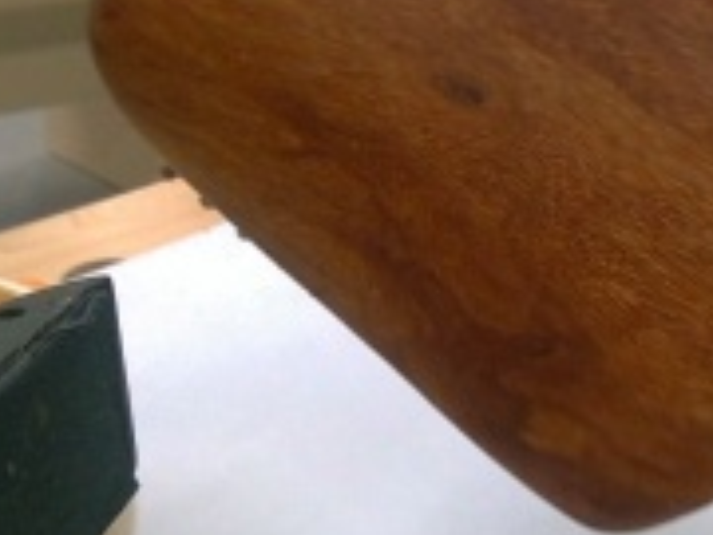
**Question:** Depth of the hairbrush at x=493, y=192 from the viewer?
**Answer:** ~12.5 cm

**Question:** is the point at x=608, y=457 closer than 10 cm to the camera
**Answer:** no

**Question:** What's the depth of the point at x=322, y=156 in this frame?
**Answer:** ~12.3 cm

**Question:** What depth does the camera see the point at x=497, y=473 at?
**Answer:** ~32.4 cm

**Question:** How far from the camera would you say the point at x=524, y=21 is?
**Answer:** ~12.3 cm

**Question:** Estimate depth: the point at x=267, y=303.
**Answer:** ~42.4 cm

**Question:** I'd like the distance from the camera to the point at x=461, y=223.
**Answer:** ~12.6 cm

**Question:** Tell me if the point at x=362, y=105 is beyond 17 cm from the camera.
**Answer:** no

